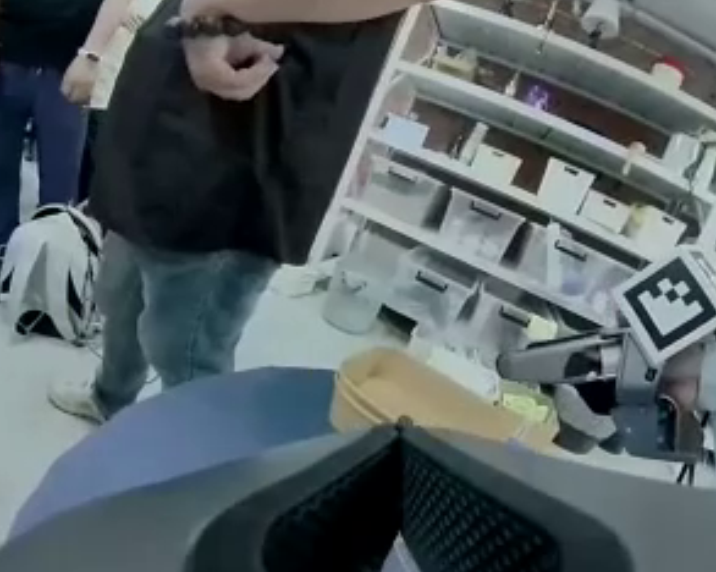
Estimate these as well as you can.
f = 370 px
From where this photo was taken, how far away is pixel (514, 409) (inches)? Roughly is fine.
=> About 58 inches.
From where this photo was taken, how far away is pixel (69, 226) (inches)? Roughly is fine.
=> About 40 inches.
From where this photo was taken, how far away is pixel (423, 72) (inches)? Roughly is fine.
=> About 68 inches.
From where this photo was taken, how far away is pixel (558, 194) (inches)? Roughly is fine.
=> About 65 inches.
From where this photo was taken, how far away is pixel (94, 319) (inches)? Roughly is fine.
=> About 43 inches.
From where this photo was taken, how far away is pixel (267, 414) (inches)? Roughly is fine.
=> About 13 inches.
